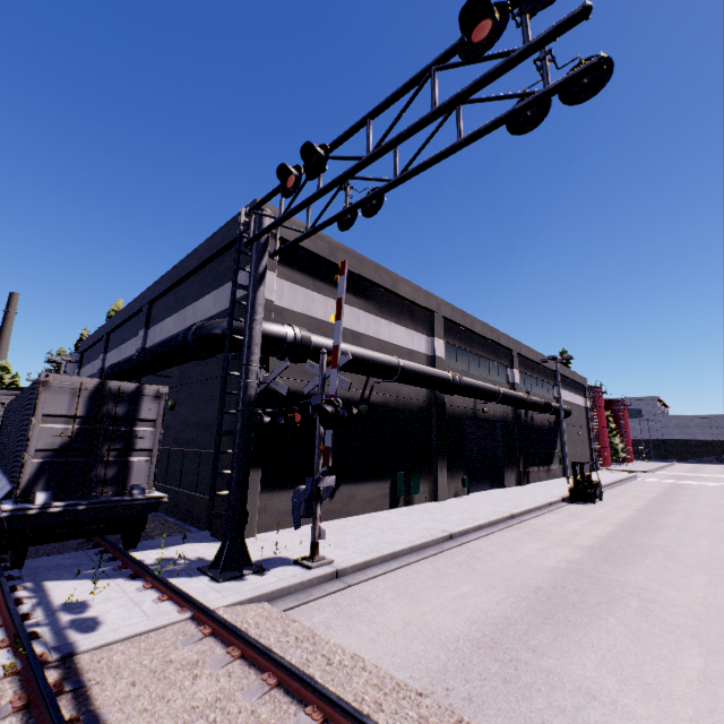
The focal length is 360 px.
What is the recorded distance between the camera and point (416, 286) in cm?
1900

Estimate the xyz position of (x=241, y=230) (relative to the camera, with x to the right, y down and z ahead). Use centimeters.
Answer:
(-325, -355, 976)

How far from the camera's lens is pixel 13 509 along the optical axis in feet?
22.3

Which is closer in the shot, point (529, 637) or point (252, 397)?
point (529, 637)

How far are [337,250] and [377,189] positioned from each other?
25.9 feet

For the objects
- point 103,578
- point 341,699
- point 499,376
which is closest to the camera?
point 341,699

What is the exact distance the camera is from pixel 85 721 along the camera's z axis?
3.73 metres

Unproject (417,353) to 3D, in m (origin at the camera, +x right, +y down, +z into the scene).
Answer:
(2.90, -0.44, 18.77)

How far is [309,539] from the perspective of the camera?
10.7 metres

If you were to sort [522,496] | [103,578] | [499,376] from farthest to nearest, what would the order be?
1. [499,376]
2. [522,496]
3. [103,578]

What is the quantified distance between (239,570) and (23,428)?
21.1ft

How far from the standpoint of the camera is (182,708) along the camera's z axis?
4008 mm

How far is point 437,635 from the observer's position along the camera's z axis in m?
6.02

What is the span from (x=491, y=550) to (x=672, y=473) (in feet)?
167

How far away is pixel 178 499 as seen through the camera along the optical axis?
13258 millimetres

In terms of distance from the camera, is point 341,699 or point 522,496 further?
point 522,496

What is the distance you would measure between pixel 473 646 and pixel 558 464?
3241 centimetres

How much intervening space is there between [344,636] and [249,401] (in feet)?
16.6

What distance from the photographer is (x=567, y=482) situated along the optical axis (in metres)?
27.6

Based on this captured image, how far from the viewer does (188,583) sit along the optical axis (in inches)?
286

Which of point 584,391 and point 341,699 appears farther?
point 584,391

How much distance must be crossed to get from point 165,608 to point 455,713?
485cm

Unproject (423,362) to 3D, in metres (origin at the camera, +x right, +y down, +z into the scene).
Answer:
(3.24, 0.03, 19.05)
